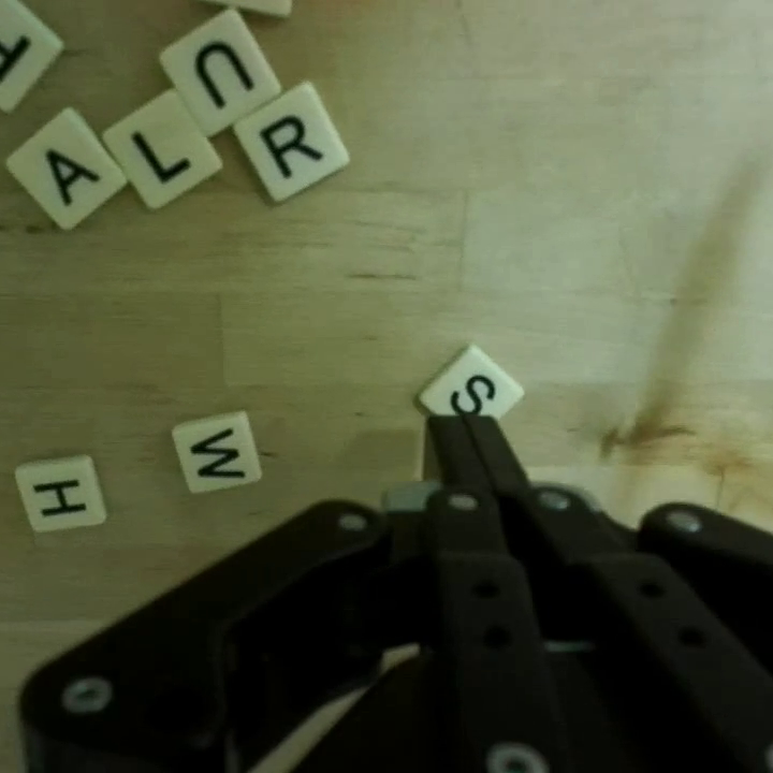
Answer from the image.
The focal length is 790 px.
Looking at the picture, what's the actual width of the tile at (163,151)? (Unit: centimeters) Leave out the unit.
1.8
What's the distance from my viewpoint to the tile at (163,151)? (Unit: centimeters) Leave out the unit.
16.5
